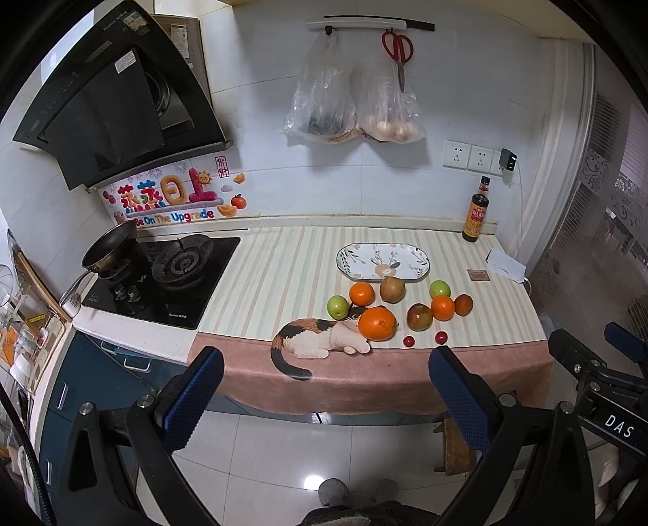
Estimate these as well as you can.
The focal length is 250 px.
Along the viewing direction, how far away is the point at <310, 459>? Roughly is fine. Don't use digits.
nine hundred thirty-seven millimetres
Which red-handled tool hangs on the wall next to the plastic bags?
A pair of scissors
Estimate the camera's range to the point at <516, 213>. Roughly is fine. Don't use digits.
seven hundred four millimetres
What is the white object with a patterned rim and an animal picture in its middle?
A plate
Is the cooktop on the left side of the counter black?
Yes, it is black
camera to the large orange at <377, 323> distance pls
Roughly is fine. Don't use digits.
five hundred thirteen millimetres
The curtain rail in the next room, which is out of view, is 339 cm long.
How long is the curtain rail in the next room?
The curtain rail is 339 cm long.
